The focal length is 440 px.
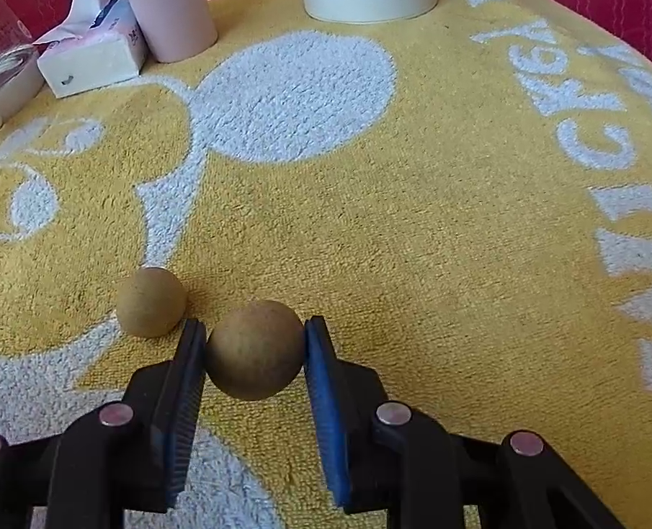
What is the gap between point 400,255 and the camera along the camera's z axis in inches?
6.85

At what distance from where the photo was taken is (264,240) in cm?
18.8

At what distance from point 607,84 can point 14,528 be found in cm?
32.9

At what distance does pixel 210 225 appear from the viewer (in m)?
0.20

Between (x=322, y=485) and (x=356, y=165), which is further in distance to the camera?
(x=356, y=165)

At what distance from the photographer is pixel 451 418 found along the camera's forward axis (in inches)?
5.15

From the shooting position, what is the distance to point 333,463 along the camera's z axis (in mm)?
77

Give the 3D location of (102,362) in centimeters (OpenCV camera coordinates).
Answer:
(-8.7, 4.1, 15.9)

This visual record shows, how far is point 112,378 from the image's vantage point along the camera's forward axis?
6.04 inches

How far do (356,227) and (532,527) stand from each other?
0.14 metres

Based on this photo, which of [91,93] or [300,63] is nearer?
[300,63]

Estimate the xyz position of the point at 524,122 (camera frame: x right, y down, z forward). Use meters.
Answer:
(0.109, -0.072, 0.212)

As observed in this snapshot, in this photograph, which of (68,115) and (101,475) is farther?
(68,115)

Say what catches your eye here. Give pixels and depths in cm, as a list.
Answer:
- small brown round fruit (253, 351): 10.9 cm

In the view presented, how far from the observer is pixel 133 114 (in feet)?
0.86

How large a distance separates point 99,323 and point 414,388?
0.13 metres

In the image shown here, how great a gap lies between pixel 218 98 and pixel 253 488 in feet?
0.74

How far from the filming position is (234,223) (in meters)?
0.20
